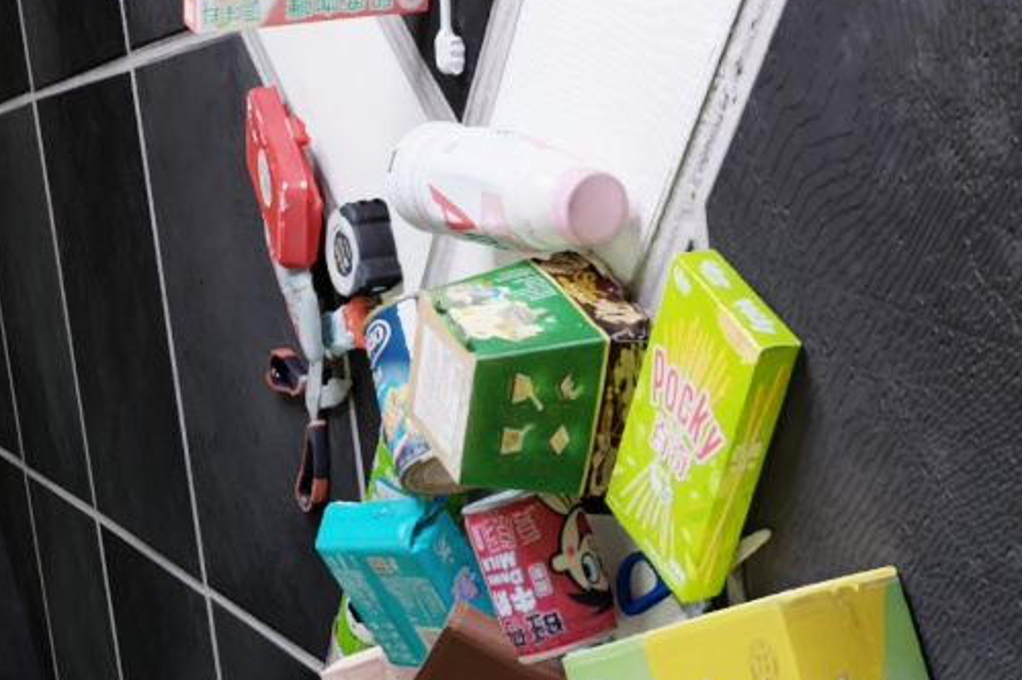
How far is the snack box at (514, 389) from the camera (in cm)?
101.4
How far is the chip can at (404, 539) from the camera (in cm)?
129.7
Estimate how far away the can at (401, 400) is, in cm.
117.0
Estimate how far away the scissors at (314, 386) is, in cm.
153.9
